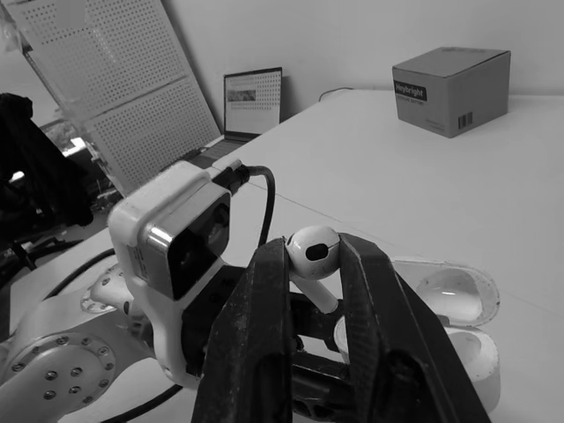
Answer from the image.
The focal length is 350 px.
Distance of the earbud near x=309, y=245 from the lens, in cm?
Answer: About 9.4 cm
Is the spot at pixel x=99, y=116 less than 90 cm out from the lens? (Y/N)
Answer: N
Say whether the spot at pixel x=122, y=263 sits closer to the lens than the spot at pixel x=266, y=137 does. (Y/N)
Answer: Y
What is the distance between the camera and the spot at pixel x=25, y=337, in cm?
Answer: About 19.1 cm
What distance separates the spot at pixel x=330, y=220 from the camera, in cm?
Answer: About 44.4 cm
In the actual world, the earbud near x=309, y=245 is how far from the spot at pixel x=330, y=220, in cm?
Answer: About 35.3 cm
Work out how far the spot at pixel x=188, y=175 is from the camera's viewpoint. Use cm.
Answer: About 14.5 cm
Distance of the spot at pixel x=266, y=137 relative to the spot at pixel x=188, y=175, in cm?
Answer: About 62.4 cm
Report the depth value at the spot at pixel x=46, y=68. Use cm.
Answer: About 115.2 cm
